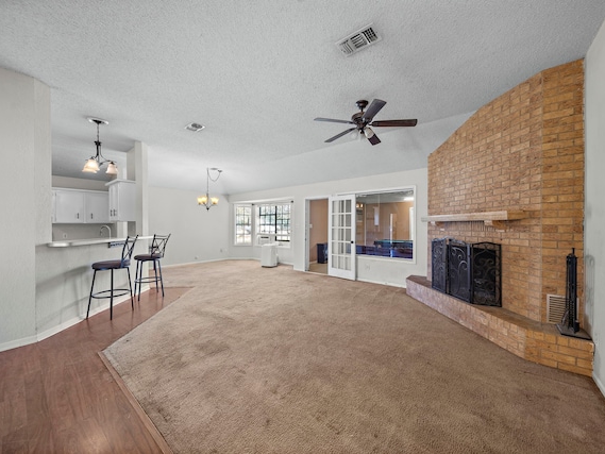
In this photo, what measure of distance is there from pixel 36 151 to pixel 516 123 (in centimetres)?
517

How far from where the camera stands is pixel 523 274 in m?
2.51

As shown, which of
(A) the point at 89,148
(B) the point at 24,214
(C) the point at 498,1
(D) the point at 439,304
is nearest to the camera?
(C) the point at 498,1

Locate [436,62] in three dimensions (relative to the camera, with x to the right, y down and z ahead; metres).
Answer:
(1.26, -1.54, 2.27)

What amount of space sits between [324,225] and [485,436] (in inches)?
289

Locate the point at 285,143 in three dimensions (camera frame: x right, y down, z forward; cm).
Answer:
(-30, -157, 464)

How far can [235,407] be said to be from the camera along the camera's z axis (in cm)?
170

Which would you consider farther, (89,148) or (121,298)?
(89,148)

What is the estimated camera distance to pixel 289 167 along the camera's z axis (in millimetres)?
6344

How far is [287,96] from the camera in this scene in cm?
294

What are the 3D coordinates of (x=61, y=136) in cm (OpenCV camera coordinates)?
(-407, -153, 438)

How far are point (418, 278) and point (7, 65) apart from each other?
19.5 feet

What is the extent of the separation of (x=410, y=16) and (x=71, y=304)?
4644 millimetres

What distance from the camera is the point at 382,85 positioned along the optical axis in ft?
8.78

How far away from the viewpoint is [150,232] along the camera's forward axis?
24.1ft

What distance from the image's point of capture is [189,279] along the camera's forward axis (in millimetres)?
5861

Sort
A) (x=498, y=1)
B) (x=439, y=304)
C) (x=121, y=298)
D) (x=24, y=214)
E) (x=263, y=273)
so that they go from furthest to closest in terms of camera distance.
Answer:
(x=263, y=273), (x=121, y=298), (x=439, y=304), (x=24, y=214), (x=498, y=1)

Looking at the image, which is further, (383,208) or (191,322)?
(383,208)

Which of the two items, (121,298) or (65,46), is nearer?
(65,46)

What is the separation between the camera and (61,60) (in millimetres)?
2382

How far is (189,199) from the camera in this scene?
817 cm

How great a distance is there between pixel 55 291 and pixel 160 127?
8.37ft

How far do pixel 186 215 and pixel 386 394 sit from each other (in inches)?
306
